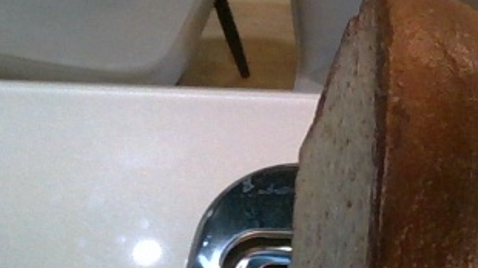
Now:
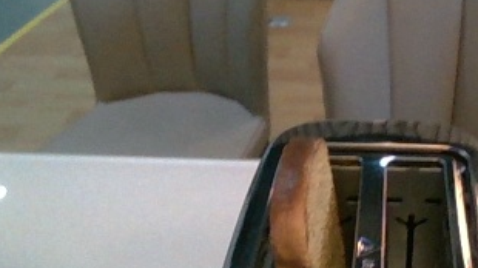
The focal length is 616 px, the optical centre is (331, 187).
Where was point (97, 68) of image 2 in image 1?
out of view
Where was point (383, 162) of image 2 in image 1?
out of view
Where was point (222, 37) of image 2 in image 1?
out of view
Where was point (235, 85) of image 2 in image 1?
out of view
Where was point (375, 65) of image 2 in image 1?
out of view
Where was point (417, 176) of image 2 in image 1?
out of view
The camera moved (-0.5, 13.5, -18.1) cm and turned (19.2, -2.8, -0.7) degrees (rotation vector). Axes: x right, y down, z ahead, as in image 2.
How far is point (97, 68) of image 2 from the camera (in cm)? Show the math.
In image 1: out of view, so can't triangulate
Estimated depth ≈ 146.3 cm
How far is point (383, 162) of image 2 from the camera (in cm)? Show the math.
In image 1: out of view, so can't triangulate
Estimated depth ≈ 40.3 cm
